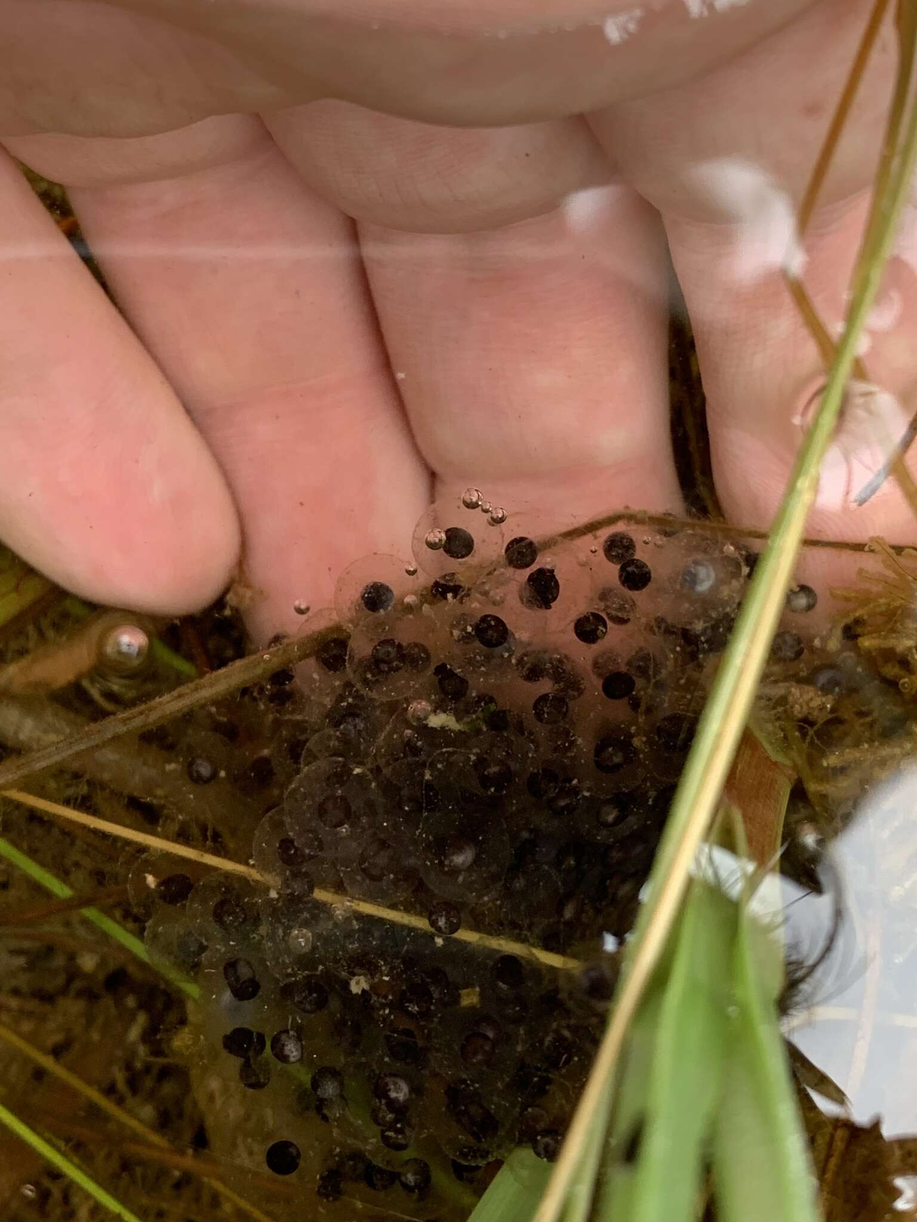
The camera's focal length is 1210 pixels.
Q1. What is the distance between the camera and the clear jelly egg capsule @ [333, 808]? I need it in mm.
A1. It's roughly 85 mm from the lens.

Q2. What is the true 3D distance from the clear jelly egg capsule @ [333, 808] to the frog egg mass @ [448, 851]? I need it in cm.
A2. Around 0.9 cm.

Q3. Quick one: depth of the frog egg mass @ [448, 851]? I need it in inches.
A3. That's 3.2 in.

